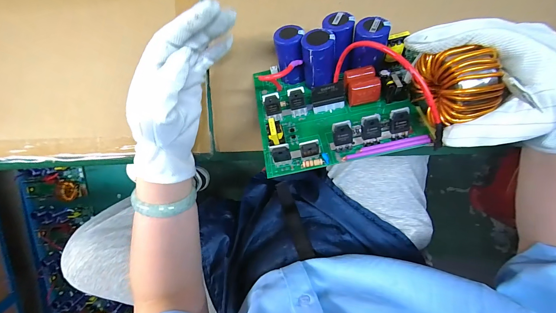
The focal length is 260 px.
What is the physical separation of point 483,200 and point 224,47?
1.151m

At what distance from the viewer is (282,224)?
0.454 meters

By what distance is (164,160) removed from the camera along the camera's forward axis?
24.8 centimetres

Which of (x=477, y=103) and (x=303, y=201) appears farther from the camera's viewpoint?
(x=303, y=201)

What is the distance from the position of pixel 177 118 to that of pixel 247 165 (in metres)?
0.845

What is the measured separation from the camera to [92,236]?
0.409 m

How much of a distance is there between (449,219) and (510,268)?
3.469ft

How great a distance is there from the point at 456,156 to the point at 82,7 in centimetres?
104.3

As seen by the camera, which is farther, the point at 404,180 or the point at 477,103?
the point at 404,180

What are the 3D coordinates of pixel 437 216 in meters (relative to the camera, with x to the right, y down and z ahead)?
(0.757, 0.288, 1.250)

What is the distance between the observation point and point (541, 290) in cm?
24.6

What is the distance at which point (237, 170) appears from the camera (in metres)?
1.073

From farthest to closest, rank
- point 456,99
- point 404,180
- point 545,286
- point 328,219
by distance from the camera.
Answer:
1. point 328,219
2. point 404,180
3. point 545,286
4. point 456,99

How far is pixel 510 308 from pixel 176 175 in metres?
0.310

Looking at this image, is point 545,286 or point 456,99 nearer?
point 456,99

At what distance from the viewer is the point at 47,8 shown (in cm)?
30.2

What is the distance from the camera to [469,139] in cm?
19.0

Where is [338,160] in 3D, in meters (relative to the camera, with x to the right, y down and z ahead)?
(0.052, 0.003, 0.225)

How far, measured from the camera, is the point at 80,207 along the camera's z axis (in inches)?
34.37

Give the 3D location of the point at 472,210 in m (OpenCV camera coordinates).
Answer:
(0.785, 0.220, 1.063)

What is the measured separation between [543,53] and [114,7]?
408mm

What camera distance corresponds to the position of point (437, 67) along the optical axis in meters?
0.191

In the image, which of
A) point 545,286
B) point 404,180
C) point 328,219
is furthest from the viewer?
point 328,219
